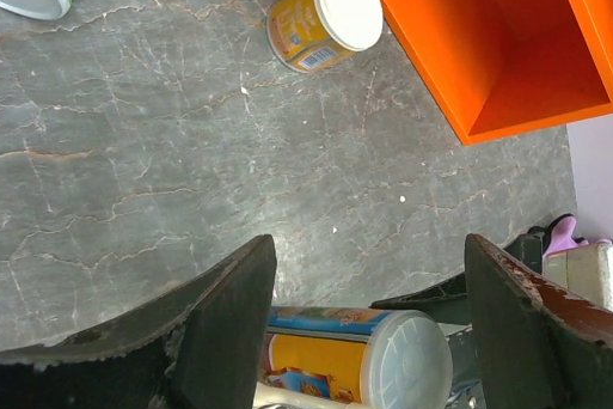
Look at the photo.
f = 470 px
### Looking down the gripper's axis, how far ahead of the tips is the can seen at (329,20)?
approximately 228 mm

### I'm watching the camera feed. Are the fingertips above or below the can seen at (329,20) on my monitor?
below

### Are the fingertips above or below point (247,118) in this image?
below

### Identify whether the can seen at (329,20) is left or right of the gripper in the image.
left

